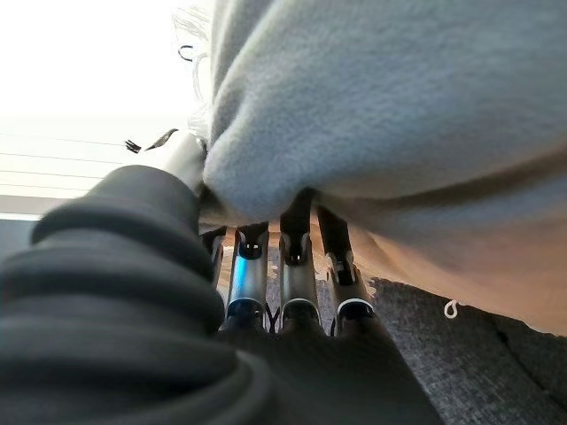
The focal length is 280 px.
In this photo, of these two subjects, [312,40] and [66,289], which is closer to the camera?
[66,289]

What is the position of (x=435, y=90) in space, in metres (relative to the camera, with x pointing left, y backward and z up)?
(-0.037, -0.061, 0.022)

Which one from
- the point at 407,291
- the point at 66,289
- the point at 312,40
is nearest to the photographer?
the point at 66,289

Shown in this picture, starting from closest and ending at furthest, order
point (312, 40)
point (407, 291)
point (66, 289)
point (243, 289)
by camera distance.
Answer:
point (66, 289), point (312, 40), point (243, 289), point (407, 291)

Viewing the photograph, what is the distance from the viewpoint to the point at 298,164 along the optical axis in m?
0.07

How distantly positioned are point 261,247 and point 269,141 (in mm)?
49

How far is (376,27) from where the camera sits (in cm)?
6.2

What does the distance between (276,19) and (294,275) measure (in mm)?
82

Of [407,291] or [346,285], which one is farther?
[407,291]

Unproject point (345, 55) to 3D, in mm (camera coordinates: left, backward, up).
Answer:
(-19, -65, 32)

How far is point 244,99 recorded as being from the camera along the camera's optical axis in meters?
0.08

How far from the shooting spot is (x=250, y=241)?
0.11 metres

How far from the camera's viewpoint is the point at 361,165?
0.07 m

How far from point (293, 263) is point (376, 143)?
0.193ft

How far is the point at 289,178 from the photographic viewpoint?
0.08 meters

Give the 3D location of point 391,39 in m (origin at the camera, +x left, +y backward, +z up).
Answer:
(-0.028, -0.061, 0.034)

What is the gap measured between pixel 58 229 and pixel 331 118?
0.211 ft

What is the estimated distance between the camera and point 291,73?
0.233 feet

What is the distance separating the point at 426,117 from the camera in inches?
2.46

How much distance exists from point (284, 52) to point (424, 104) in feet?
0.12

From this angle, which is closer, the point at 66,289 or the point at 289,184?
the point at 66,289

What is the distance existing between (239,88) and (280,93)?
0.01m

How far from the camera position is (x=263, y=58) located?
0.244ft
